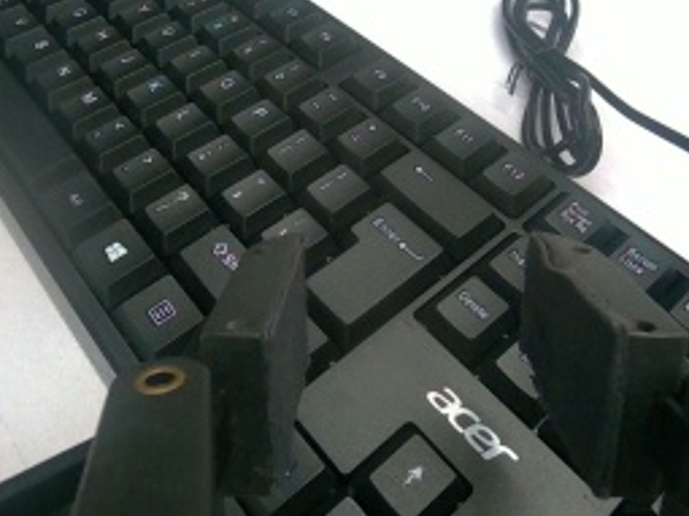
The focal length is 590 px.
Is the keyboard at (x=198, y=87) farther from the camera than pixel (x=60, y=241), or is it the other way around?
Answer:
the keyboard at (x=198, y=87)
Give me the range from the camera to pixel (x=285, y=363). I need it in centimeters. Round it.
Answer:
8 cm
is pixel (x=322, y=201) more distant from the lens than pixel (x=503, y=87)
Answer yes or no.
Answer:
no
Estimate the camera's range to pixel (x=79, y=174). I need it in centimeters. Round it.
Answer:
17 cm
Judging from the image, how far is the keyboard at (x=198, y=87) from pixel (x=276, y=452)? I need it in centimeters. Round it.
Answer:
14 cm
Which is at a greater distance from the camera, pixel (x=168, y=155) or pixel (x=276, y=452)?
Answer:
pixel (x=168, y=155)
